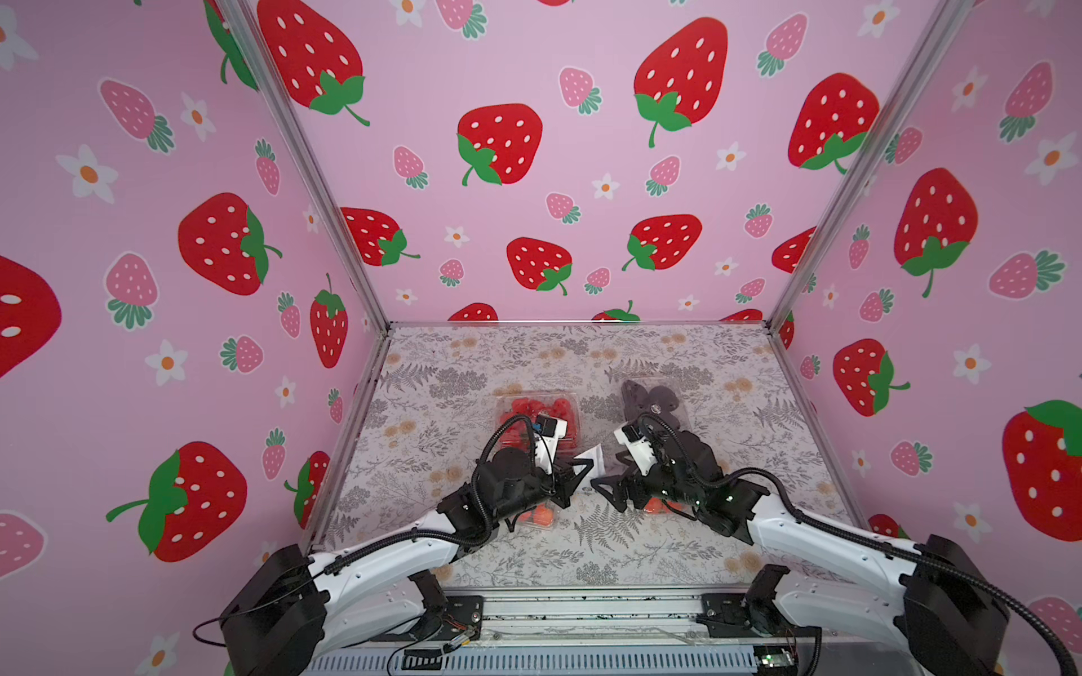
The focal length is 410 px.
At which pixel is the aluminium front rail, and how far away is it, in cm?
(529, 631), 74.6 cm
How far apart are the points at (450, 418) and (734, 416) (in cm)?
71.4
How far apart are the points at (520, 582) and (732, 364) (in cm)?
78.5
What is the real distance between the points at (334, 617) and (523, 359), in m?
0.781
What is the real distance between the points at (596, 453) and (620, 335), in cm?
52.9
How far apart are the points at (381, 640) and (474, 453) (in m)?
0.389
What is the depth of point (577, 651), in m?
0.732
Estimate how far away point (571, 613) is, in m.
0.775
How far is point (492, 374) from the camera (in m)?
1.124
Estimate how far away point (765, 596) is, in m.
0.647
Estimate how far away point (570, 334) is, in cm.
121.9
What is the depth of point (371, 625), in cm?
55.1
